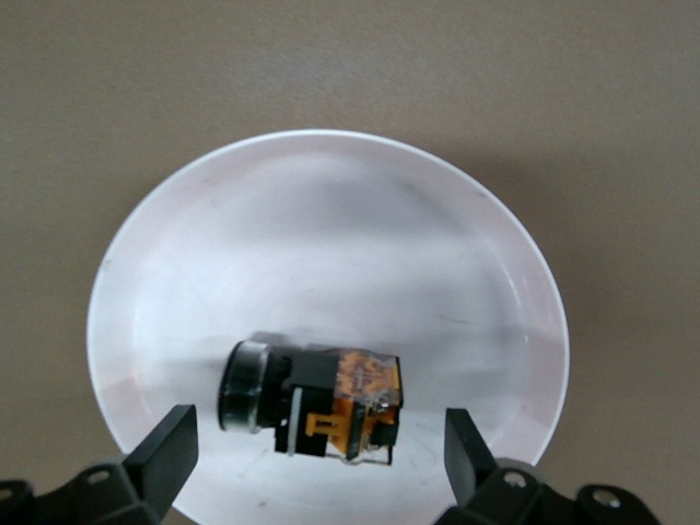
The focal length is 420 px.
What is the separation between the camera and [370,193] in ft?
0.524

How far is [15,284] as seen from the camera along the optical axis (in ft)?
0.594

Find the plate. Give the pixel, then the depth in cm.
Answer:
(329,230), 16.5 cm

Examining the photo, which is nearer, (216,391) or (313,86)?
(313,86)

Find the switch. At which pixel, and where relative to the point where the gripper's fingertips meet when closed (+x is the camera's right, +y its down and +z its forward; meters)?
(329, 404), offset (0.003, -0.010, -0.013)

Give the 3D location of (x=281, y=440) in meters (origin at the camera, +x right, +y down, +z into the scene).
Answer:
(-0.026, 0.065, 0.155)

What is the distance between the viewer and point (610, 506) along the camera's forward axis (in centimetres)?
9.3

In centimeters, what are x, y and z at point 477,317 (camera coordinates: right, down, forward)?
(5.0, 2.2, 17.1)

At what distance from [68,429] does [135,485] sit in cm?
11.8

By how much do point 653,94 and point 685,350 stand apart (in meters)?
0.105

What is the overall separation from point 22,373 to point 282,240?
14.0cm

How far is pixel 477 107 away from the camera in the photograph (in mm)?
154

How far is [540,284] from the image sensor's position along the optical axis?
15.6 centimetres

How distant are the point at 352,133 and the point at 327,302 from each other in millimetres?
68

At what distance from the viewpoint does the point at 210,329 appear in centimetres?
17.9

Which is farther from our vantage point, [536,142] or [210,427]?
[210,427]

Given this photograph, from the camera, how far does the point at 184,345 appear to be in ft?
0.592

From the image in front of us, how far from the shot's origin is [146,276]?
0.168 metres
